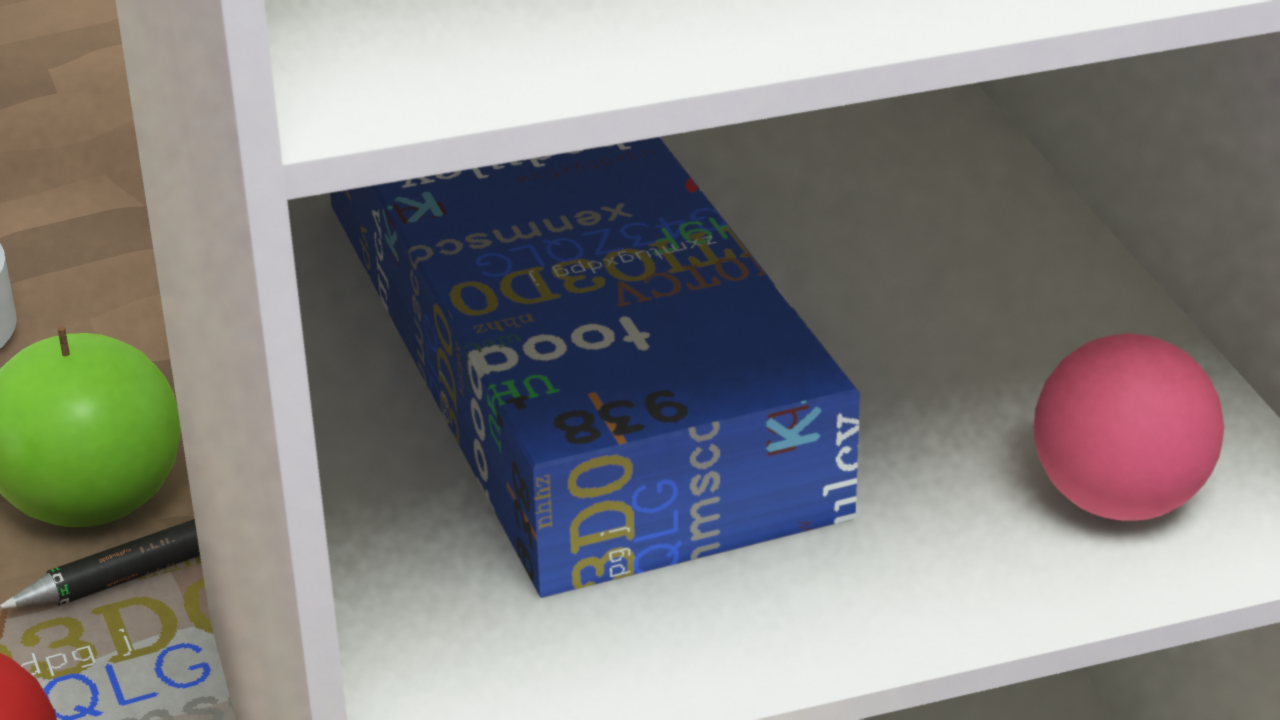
<question>How far is the spot at pixel (x=1149, y=45) from me, looking through this camera?</question>
<answer>46.3cm.</answer>
<question>Say the depth of the ball at (x=1128, y=427).</question>
<answer>55.2cm.</answer>
<question>How far does the marker at (x=111, y=567) lie from the point of view of this shot?</question>
<answer>80.8cm.</answer>
<question>Tell me how far into the scene the box at (x=609, y=360) sits, measured from the camera.</question>
<answer>57.2cm.</answer>
<question>Is the spot at pixel (x=119, y=320) nearer to the camera than the spot at pixel (x=774, y=254), or the other way round?</question>
<answer>The spot at pixel (x=774, y=254).</answer>
